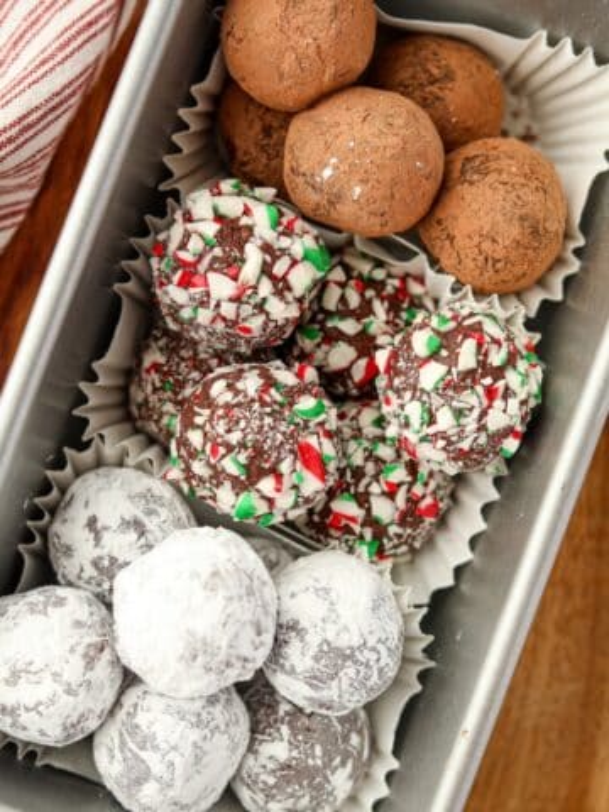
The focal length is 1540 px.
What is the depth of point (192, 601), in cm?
26.8
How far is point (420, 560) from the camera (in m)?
0.319
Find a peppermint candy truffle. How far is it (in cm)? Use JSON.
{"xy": [237, 269], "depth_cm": 28.8}
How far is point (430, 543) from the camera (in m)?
0.319
